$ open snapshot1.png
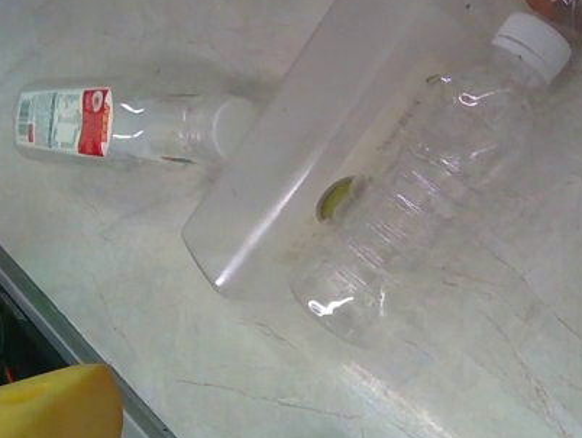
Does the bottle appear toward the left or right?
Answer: right
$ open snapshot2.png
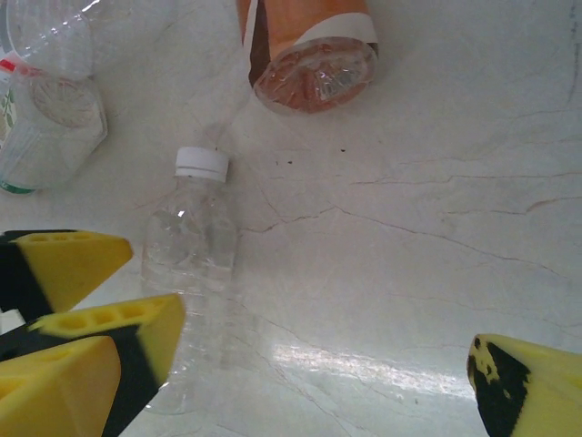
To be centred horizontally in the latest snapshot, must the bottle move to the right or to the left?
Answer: right
